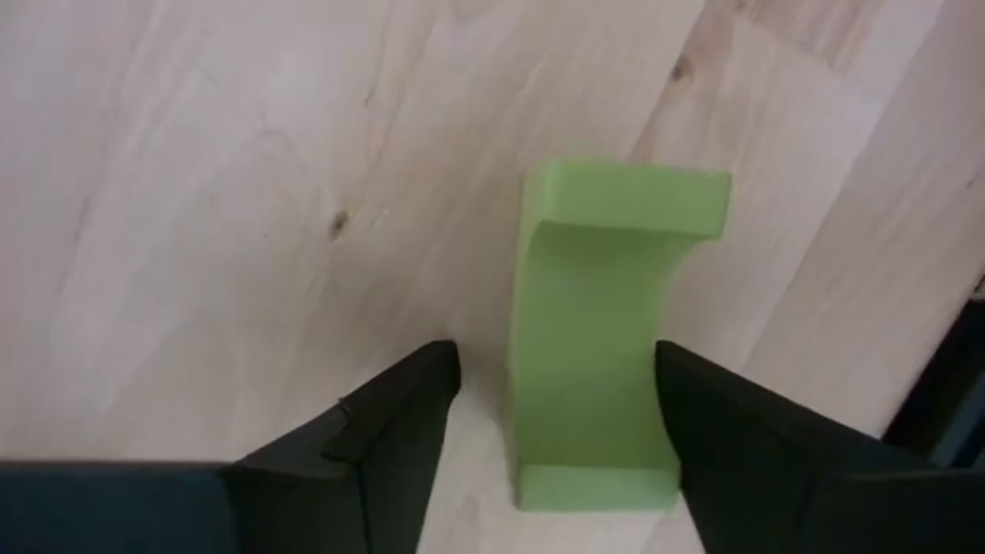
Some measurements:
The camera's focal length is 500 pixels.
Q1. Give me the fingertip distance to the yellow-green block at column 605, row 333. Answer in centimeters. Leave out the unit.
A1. 2.2

